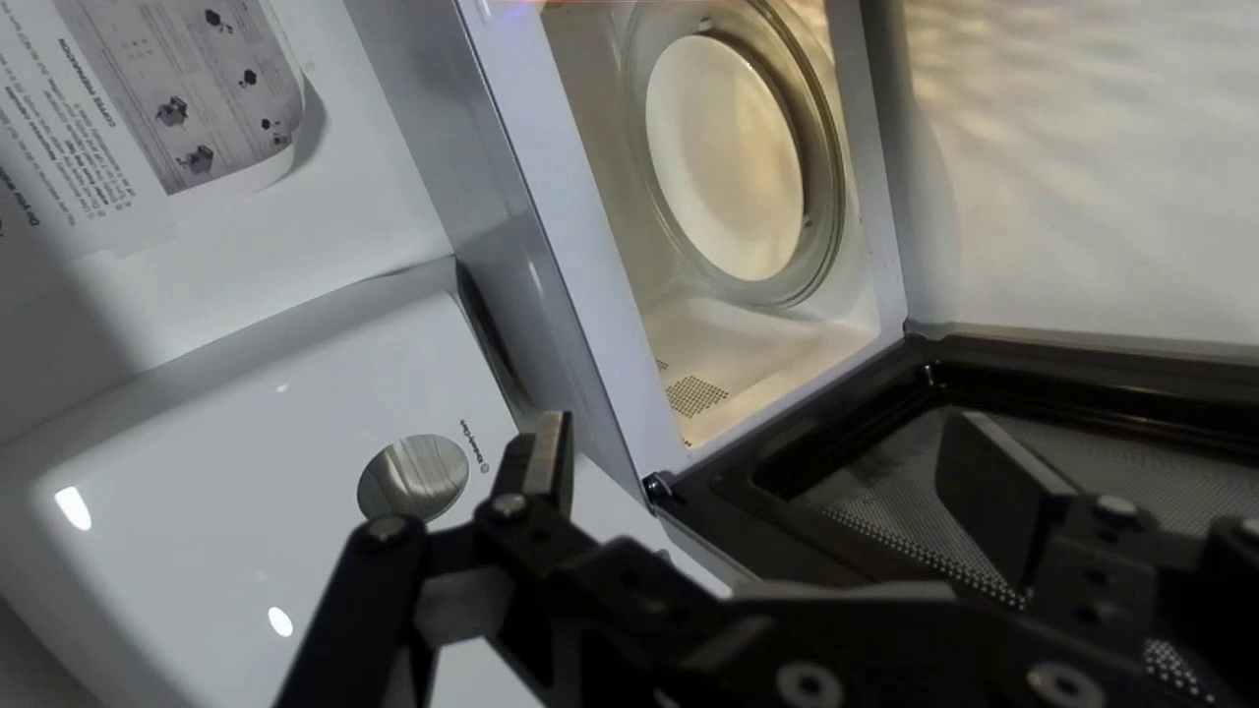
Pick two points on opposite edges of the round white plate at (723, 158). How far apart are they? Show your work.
Actual size ≈ 19.2 cm
Edge pixels: (680, 37), (767, 277)
Size in pixels = √((767 - 680)² + (277 - 37)²) = 255 px
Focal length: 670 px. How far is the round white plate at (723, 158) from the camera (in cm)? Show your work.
Depth = focal length · actual size / size in pixels = 670 · 19.2 / 255 = 50.4 cm
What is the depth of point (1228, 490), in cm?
29.2
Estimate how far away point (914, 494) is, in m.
0.371
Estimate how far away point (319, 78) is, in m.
0.527
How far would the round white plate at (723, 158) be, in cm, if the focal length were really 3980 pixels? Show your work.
Depth = focal length · actual size / size in pixels = 3980 · 19.2 / 255 = 299.7 cm
